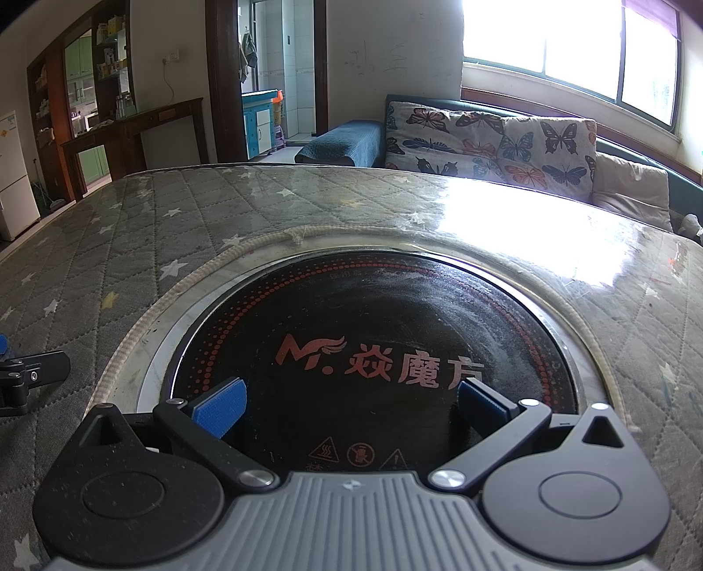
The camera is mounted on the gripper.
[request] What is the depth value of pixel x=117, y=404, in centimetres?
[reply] I'd estimate 14 cm.
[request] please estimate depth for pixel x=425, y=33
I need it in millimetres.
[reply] Pixel x=425, y=33 sits about 1352 mm away.
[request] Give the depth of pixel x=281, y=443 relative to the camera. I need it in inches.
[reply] It's roughly 5 in from the lens.
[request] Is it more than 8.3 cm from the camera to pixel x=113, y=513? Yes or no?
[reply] no
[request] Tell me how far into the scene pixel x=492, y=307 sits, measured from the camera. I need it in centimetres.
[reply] Roughly 21 cm.
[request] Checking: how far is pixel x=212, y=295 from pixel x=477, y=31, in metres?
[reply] Just about 2.74 m.
